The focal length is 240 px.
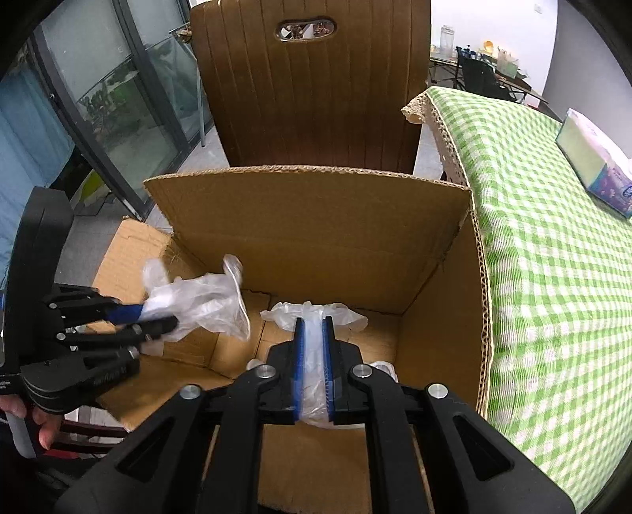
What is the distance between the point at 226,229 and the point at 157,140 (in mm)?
1651

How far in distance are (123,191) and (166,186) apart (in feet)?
4.46

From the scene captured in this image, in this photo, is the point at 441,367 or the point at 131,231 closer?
the point at 441,367

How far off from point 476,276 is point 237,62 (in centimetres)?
43.8

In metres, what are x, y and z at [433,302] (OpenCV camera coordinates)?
(0.109, 0.037, 0.203)

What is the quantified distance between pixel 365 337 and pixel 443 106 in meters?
0.32

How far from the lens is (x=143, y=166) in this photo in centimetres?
120.9

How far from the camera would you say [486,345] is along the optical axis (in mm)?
94

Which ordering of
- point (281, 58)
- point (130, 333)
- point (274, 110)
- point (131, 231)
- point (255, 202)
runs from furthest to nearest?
point (274, 110) > point (281, 58) > point (131, 231) > point (255, 202) > point (130, 333)

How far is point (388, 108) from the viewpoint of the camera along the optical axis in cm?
32.4

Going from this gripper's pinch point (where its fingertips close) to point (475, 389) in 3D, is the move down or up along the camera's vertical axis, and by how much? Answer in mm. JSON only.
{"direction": "down", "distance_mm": 27}

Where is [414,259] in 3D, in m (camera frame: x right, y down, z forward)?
(0.091, -0.002, 0.209)

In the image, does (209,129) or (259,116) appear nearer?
(259,116)

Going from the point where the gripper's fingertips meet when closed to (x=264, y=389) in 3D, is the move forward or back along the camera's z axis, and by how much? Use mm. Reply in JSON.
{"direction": "back", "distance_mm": 58}

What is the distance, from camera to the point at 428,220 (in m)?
0.17

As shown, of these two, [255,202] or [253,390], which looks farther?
[255,202]

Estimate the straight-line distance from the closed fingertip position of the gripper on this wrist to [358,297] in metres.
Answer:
0.20

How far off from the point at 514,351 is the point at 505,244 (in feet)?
0.20

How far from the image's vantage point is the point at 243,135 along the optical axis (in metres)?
0.40

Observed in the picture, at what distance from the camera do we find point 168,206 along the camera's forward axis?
0.713 feet

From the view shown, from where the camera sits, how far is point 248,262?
0.965ft

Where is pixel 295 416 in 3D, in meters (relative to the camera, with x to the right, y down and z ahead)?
(-0.006, 0.048, 0.064)

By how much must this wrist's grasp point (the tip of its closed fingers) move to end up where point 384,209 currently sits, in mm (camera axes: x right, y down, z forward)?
(49, -74, 39)

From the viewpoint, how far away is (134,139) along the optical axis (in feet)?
3.56

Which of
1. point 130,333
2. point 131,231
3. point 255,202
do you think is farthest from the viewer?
point 131,231

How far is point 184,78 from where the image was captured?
1310 millimetres

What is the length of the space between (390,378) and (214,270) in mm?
312
